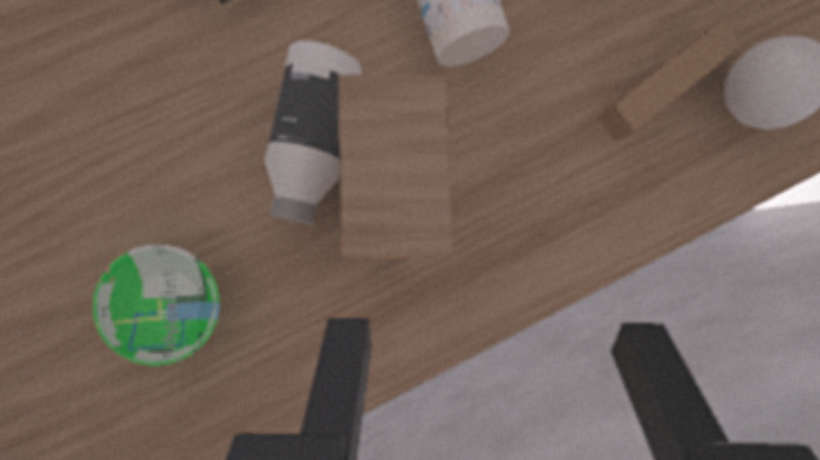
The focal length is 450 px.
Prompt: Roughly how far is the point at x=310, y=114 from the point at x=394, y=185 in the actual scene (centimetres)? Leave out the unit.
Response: 14.5

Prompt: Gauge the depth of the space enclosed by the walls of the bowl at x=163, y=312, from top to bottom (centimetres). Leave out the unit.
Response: 1.6

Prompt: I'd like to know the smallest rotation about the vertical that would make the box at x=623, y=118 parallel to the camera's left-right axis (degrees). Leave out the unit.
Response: 38

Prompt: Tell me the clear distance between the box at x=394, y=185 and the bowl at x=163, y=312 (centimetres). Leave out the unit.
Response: 9.8

